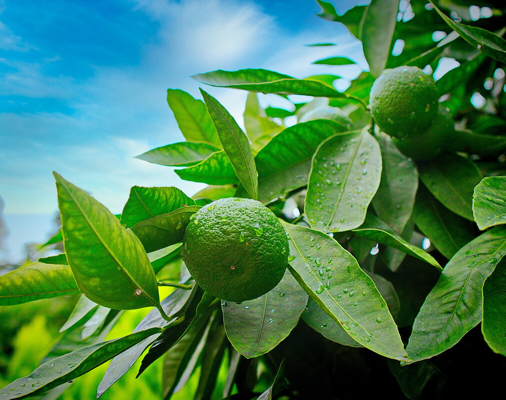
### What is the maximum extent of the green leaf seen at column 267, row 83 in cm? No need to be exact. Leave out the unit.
11

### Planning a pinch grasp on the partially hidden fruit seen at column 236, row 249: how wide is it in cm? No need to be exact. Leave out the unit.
6

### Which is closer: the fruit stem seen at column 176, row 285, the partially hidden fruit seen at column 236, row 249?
partially hidden fruit

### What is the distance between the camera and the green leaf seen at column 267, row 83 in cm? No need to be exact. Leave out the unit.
35

